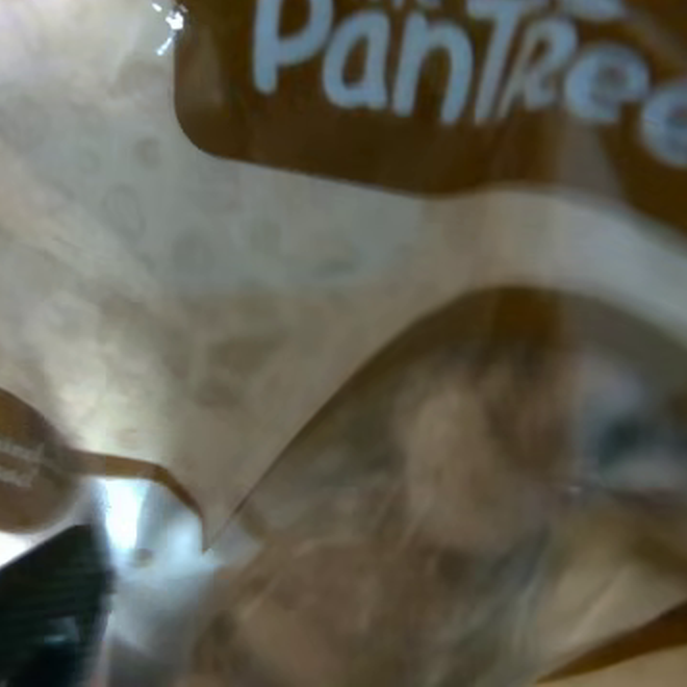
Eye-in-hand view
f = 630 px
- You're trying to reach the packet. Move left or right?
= right
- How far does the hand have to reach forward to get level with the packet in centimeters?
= 1.1
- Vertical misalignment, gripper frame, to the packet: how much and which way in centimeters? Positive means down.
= -3.0
